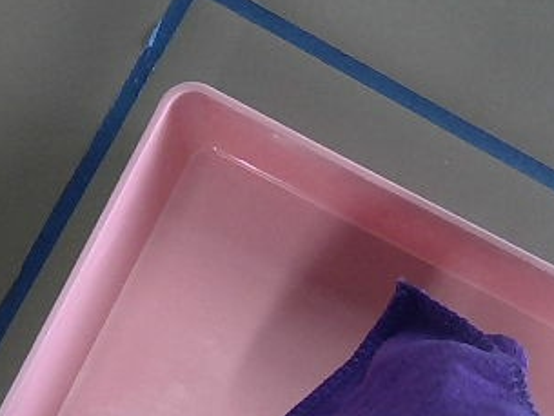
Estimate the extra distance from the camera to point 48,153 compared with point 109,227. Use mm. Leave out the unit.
98
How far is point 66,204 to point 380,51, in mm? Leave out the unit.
192
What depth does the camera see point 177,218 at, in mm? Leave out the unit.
455
